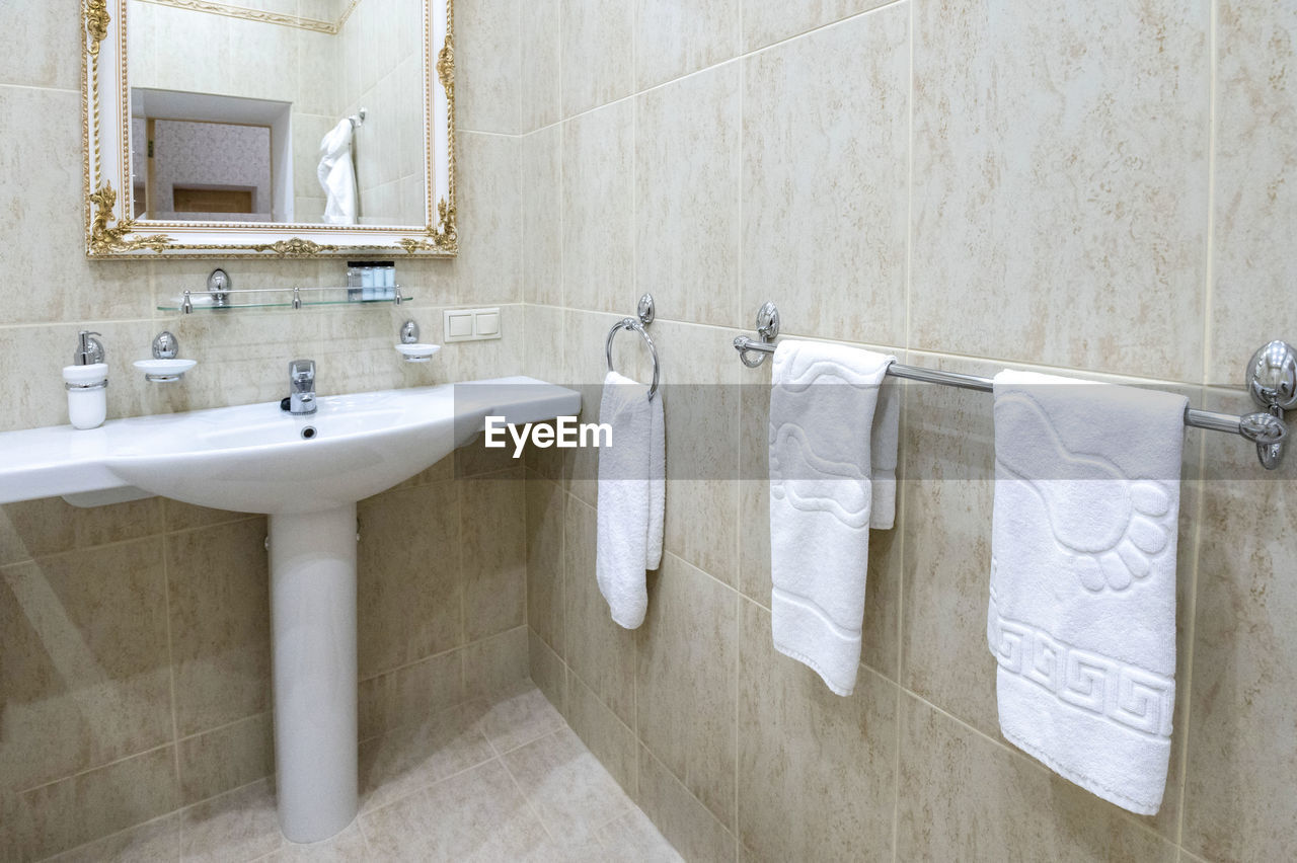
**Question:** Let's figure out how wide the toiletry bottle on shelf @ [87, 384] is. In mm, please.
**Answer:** Approx. 71 millimetres.

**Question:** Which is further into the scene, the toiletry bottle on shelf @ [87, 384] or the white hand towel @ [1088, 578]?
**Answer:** The toiletry bottle on shelf.

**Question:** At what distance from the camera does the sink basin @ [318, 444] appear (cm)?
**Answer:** Approx. 155 centimetres.

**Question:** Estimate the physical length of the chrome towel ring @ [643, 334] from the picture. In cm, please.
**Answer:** Approx. 18 centimetres.

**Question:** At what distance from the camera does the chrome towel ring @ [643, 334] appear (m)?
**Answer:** Approx. 1.77 metres.

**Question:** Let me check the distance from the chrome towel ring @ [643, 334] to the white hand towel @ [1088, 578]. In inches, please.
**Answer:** Approx. 36 inches.

